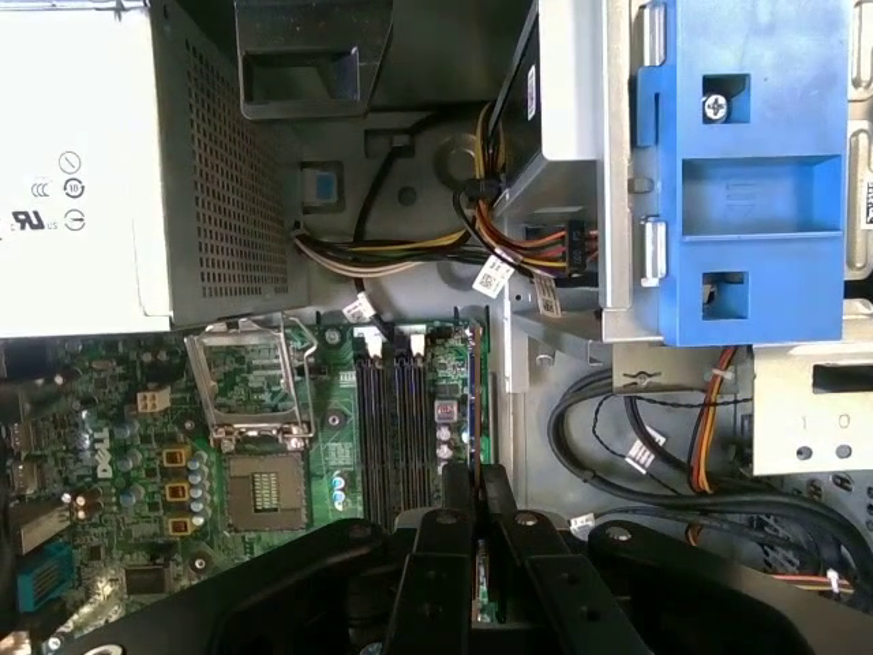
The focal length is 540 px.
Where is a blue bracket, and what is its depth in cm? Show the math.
Position in the image: (750, 173)
Opposite edges: (639, 173), (845, 173)
Span in the image = 845 − 639 = 206 px
Physical span ≈ 4.5 cm
Depth = focal length × physical span / span in the image = 540 × 4.5 / 206 = 11.8 cm
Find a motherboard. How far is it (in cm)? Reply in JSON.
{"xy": [173, 456], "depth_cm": 27.5}
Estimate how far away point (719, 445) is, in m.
0.295
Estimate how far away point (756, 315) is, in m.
0.123
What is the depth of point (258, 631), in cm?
8.8
